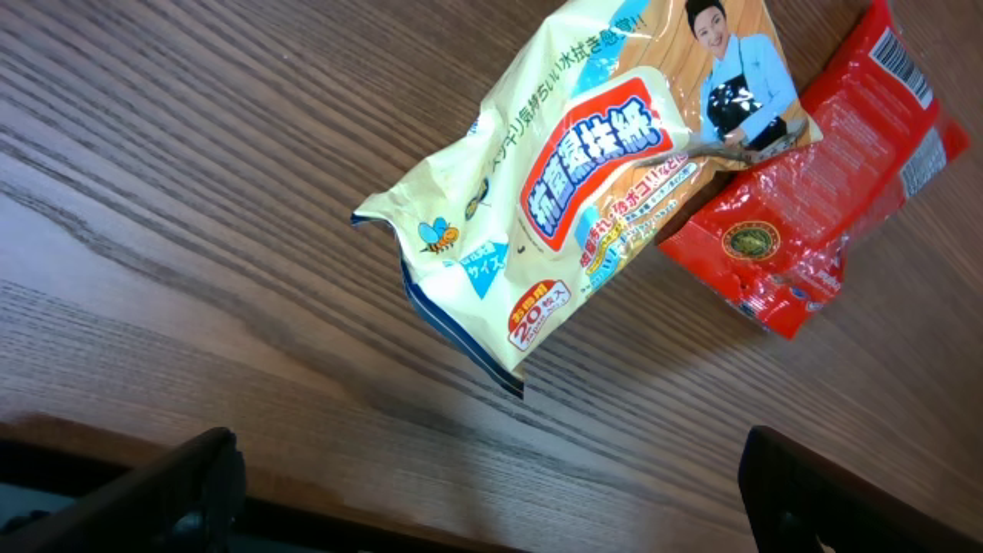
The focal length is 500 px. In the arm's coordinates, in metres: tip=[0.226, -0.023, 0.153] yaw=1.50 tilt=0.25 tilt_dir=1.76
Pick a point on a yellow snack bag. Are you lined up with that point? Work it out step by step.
Yellow snack bag: pixel (642, 100)
Going straight down, the gripper lands at: (419, 246)
Error right in the picture ~ 0.097 m
Error up in the picture ~ 0.058 m
Picture right, in the arm's axes = (cos(yaw), sin(yaw)) = (cos(1.50), sin(1.50)) = (0.071, 0.997)
Picture up, in the arm's axes = (-sin(yaw), cos(yaw)) = (-0.997, 0.071)
Move = error right * picture right + error up * picture up = 0.097 * (0.071, 0.997) + 0.058 * (-0.997, 0.071) = (-0.051, 0.101) m
Target = tip + move = (0.226, -0.023) + (-0.051, 0.101) = (0.175, 0.078) m
Distance to move = sqrt((-0.051)**2 + 0.101**2) = 0.113 m
Lined up (within 0.02 m)? 0.113 >= 0.02, so no
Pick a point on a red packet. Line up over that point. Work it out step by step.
Red packet: pixel (762, 240)
Going straight down, the gripper lands at: (419, 246)
Error right in the picture ~ 0.186 m
Error up in the picture ~ -0.014 m
Picture right, in the arm's axes = (cos(yaw), sin(yaw)) = (cos(1.50), sin(1.50)) = (0.071, 0.997)
Picture up, in the arm's axes = (-sin(yaw), cos(yaw)) = (-0.997, 0.071)
Move = error right * picture right + error up * picture up = 0.186 * (0.071, 0.997) + (-0.014) * (-0.997, 0.071) = (0.027, 0.184) m
Target = tip + move = (0.226, -0.023) + (0.027, 0.184) = (0.253, 0.161) m
Distance to move = sqrt(0.027**2 + 0.184**2) = 0.186 m
Already lined up (within 0.02 m)? 0.186 >= 0.02, so no
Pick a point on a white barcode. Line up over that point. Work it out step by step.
White barcode: pixel (888, 52)
Going straight down, the gripper lands at: (419, 246)
Error right in the picture ~ 0.239 m
Error up in the picture ~ 0.080 m
Picture right, in the arm's axes = (cos(yaw), sin(yaw)) = (cos(1.50), sin(1.50)) = (0.071, 0.997)
Picture up, in the arm's axes = (-sin(yaw), cos(yaw)) = (-0.997, 0.071)
Move = error right * picture right + error up * picture up = 0.239 * (0.071, 0.997) + 0.080 * (-0.997, 0.071) = (-0.063, 0.244) m
Target = tip + move = (0.226, -0.023) + (-0.063, 0.244) = (0.163, 0.221) m
Distance to move = sqrt((-0.063)**2 + 0.244**2) = 0.252 m
Already lined up (within 0.02 m)? 0.252 >= 0.02, so no
